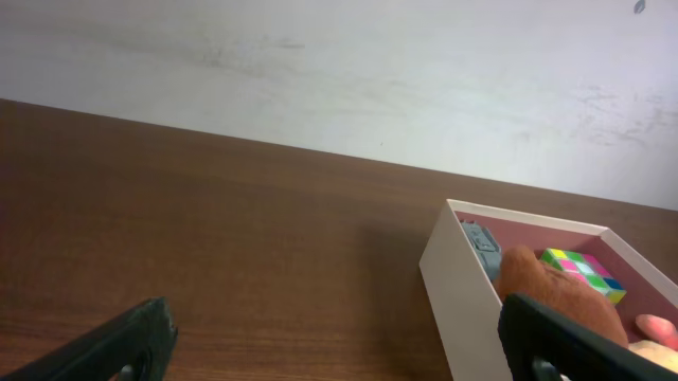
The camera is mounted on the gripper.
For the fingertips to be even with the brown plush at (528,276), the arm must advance 13 centimeters.
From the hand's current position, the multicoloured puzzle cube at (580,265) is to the right.
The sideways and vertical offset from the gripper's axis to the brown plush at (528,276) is 14 centimeters to the right and 9 centimeters down.
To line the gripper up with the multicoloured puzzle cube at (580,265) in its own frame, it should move 26 centimeters to the right and 16 centimeters down.
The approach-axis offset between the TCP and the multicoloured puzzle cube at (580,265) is 22 centimeters.
